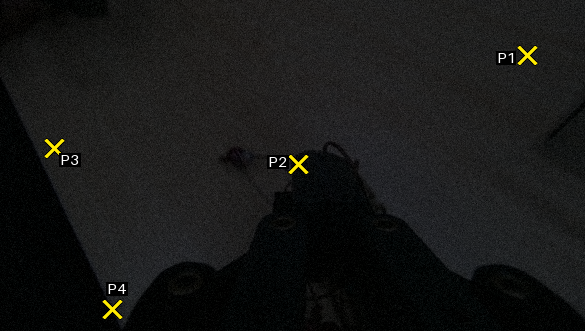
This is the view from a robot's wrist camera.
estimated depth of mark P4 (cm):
11.4
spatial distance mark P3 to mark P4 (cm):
10.2
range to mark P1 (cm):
16.7
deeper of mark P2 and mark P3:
mark P3
